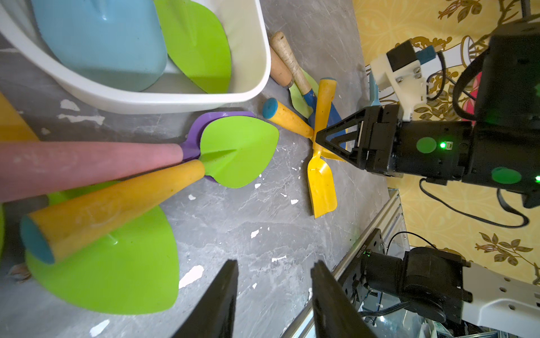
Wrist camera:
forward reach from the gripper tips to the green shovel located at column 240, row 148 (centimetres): 14.0
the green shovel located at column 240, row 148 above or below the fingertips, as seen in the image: above
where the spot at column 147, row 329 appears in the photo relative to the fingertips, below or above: below
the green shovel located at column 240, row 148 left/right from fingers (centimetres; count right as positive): -3.4
